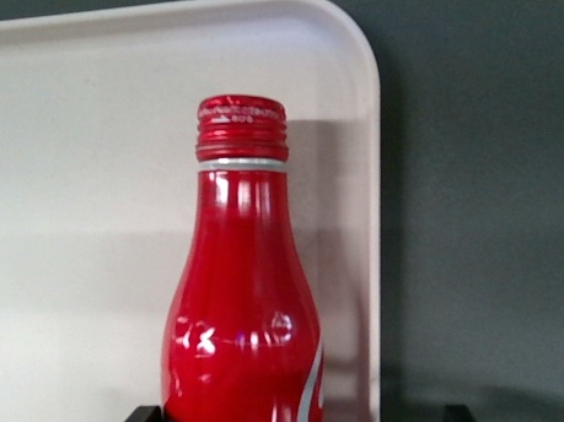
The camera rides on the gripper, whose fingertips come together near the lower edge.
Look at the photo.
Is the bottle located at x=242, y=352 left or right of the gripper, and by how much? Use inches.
left by 0.5 inches
